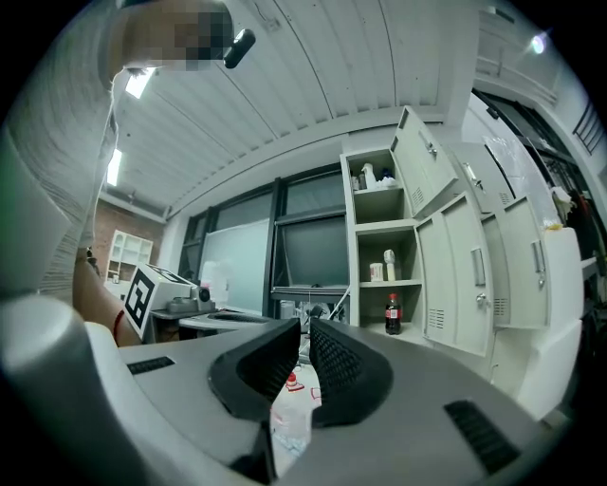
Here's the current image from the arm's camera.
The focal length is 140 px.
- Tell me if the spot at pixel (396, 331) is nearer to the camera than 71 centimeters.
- Yes
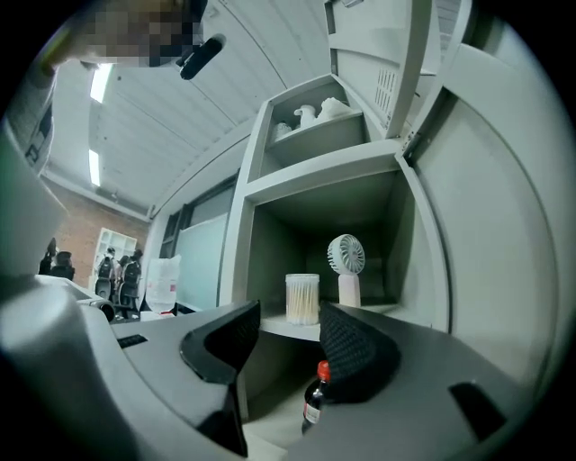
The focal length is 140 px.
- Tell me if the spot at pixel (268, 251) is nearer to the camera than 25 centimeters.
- No
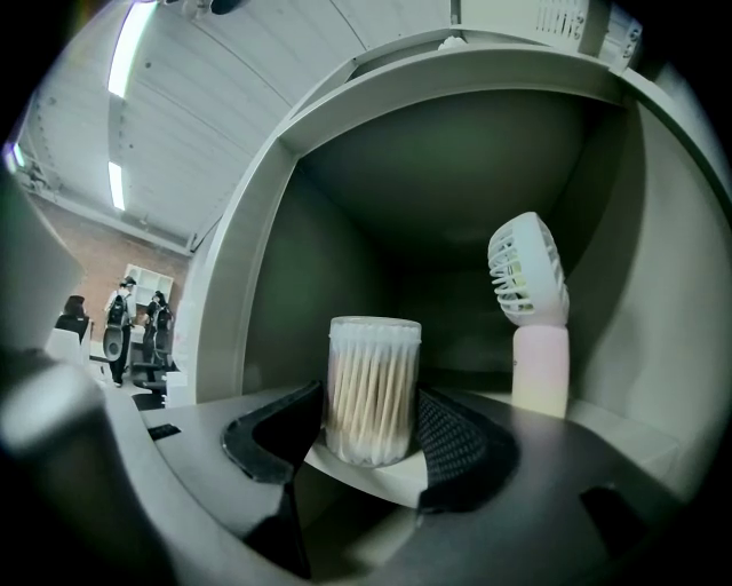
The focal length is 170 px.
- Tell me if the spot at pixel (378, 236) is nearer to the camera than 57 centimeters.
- Yes
